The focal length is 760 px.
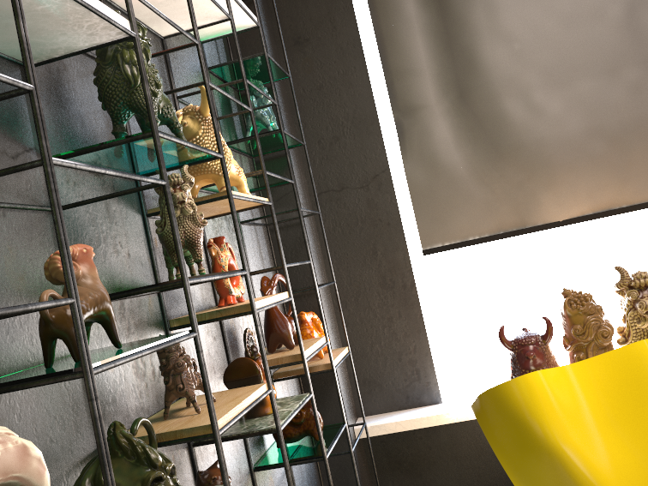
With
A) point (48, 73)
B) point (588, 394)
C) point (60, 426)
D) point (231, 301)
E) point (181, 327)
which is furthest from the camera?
point (588, 394)

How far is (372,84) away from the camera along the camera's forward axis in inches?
158

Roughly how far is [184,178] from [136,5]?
81 centimetres

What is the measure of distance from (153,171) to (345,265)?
74.5 inches

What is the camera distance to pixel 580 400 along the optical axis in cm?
249

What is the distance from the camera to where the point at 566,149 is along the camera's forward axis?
3.72 metres

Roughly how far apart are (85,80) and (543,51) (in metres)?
2.51

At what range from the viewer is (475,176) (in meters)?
3.81

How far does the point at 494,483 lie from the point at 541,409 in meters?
1.59

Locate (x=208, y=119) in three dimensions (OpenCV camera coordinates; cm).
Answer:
(-35, -38, 230)

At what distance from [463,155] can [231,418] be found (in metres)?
2.41

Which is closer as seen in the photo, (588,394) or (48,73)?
(48,73)

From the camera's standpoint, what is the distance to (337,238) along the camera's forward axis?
12.9 feet

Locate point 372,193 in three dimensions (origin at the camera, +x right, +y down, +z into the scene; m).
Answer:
(0.25, -0.26, 3.90)

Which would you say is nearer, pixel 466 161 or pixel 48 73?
pixel 48 73

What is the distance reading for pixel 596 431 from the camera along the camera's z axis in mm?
2460

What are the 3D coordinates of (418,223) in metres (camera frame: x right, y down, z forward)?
(0.48, -0.10, 3.86)

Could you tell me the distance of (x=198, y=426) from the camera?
1.65m

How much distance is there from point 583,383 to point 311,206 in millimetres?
1805

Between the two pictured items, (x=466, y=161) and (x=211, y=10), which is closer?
(x=211, y=10)

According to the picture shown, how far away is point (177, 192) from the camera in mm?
1835

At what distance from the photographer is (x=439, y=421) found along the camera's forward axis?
3.66 meters

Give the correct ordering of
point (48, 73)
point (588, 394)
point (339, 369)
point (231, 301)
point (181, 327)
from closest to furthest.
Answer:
point (48, 73), point (181, 327), point (231, 301), point (588, 394), point (339, 369)
